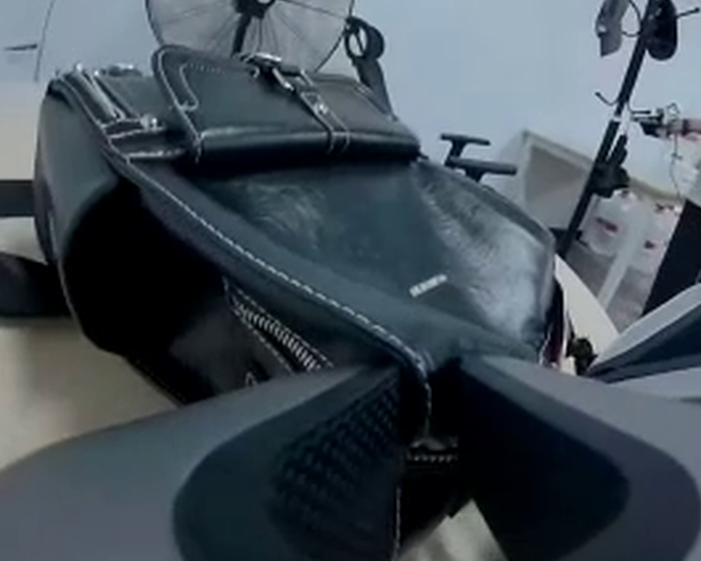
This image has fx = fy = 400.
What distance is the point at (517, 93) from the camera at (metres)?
About 1.87 meters

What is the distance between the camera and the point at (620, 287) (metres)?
About 2.23 meters

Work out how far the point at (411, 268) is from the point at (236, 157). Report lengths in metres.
About 0.10 meters

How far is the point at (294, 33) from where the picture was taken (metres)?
About 1.25 meters

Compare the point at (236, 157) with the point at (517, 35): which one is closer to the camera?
The point at (236, 157)

